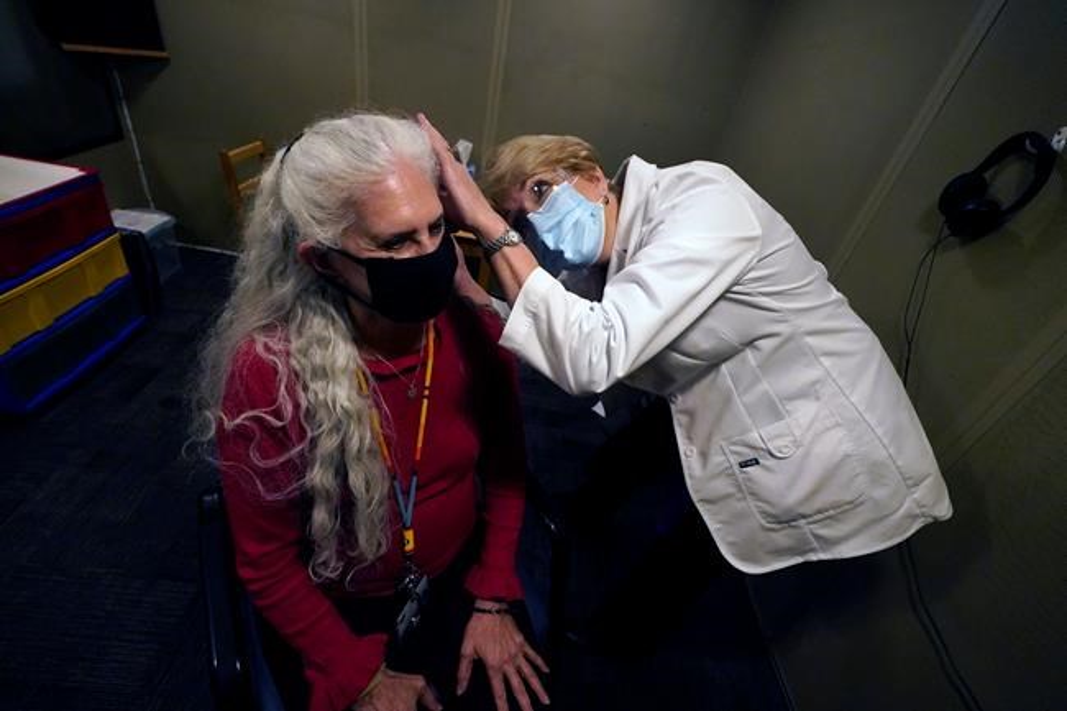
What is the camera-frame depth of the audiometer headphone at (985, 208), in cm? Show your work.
Edge pixels: (944, 227), (1054, 147)
Physical size across the view: about 26.7 cm
Size in pixels = sqrt((1054 - 944)^2 + (227 - 147)^2) = 136 px
Focal length: about 470 px
Depth = focal length * physical size / size in pixels = 470 * 26.7 / 136 = 92.3 cm
